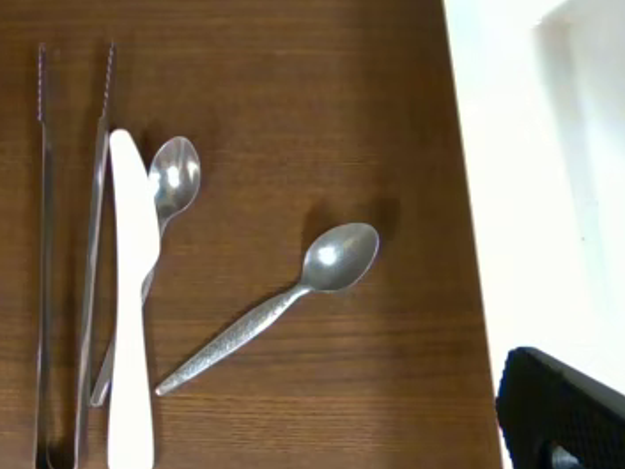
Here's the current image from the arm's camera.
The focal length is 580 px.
### Split the photo with one vertical cut so the white plastic utensil at (137,222) and the spoon at (342,250) land in different parts: is the spoon at (342,250) in the left or right part?
right

### If this image were split down the middle into two tiles, which tile would lack the white plastic utensil at (137,222), left or right?
right

